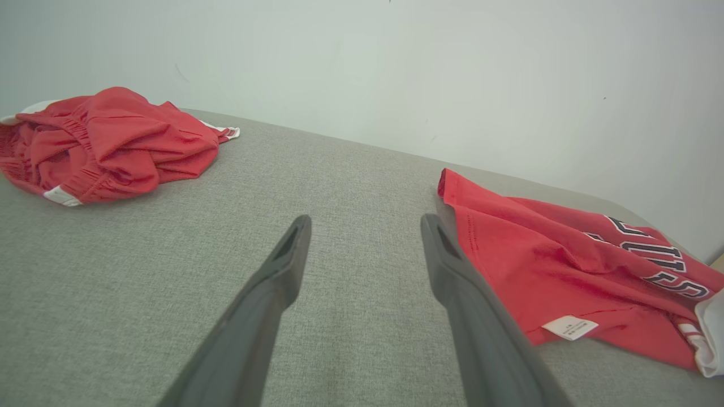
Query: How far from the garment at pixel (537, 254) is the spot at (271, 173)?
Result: Straight line: 29.1cm.
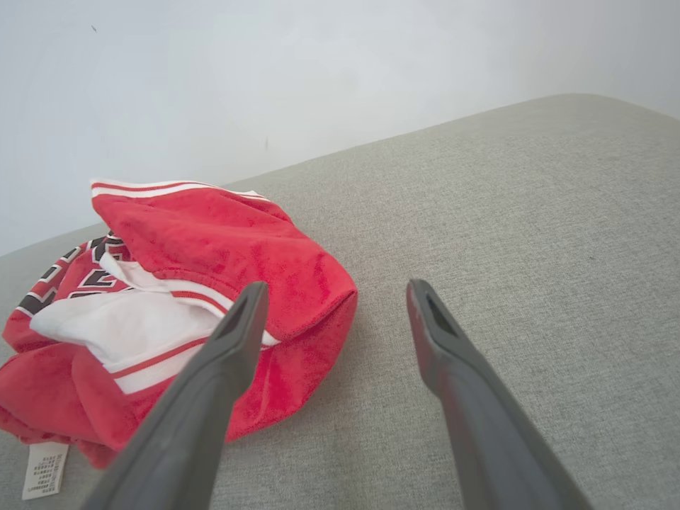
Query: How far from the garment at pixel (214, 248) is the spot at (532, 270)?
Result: Straight line: 18.8cm.
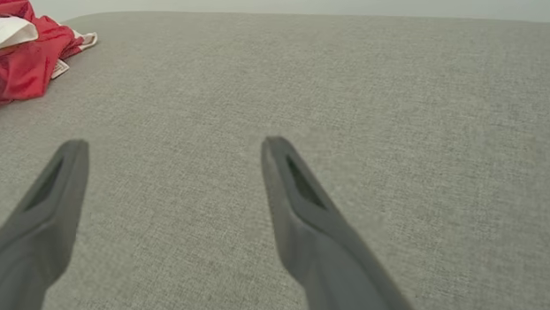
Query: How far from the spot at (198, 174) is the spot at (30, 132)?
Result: Straight line: 16.3cm.
